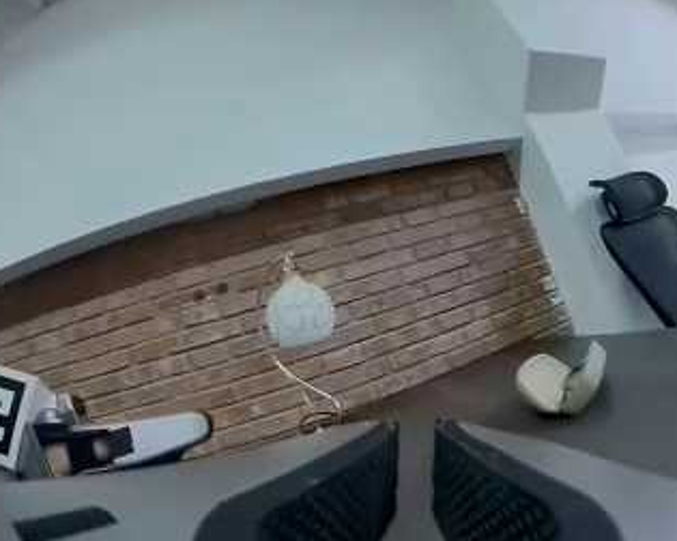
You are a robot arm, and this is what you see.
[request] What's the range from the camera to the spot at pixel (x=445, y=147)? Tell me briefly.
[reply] The spot at pixel (x=445, y=147) sits 958 mm from the camera.
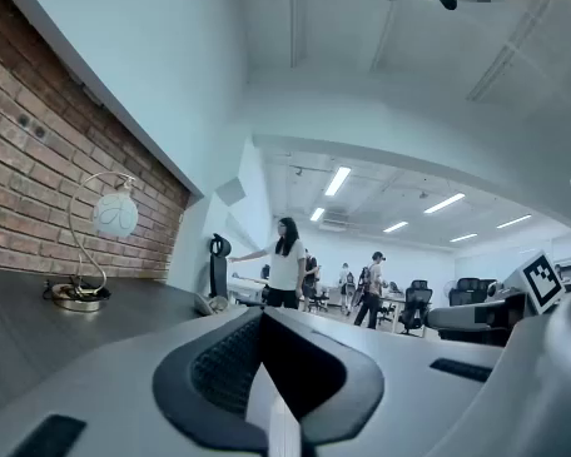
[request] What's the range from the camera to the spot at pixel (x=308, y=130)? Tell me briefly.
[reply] The spot at pixel (x=308, y=130) sits 1619 mm from the camera.
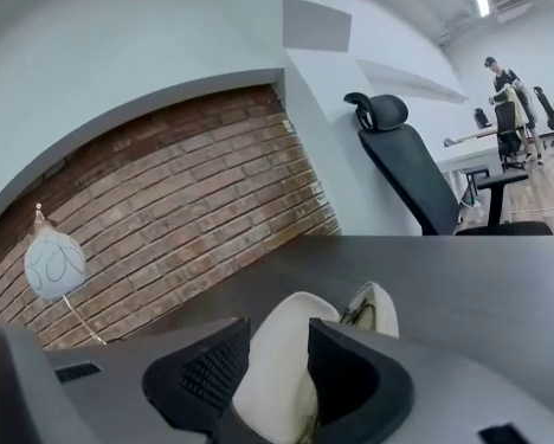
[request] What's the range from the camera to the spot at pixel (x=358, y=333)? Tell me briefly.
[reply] The spot at pixel (x=358, y=333) sits 75 mm from the camera.
